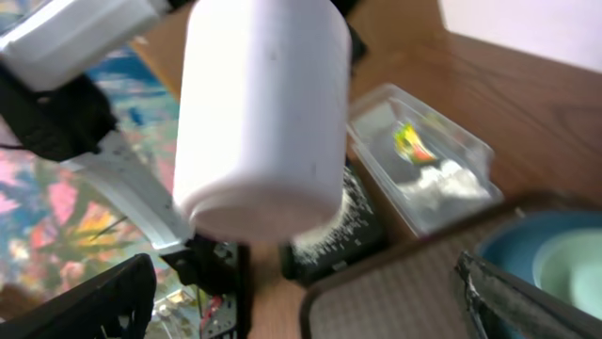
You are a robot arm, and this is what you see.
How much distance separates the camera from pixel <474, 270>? That's 0.09 m.
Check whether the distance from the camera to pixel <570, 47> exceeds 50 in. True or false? False
